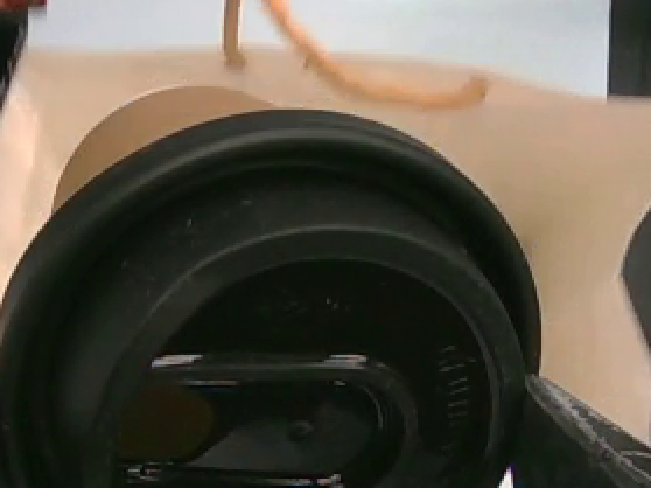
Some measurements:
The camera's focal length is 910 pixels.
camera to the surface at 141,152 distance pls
Close to 12.7 cm.

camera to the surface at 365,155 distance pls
Close to 13.4 cm.

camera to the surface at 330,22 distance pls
Close to 58.6 cm.

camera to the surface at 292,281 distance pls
Close to 12.6 cm.

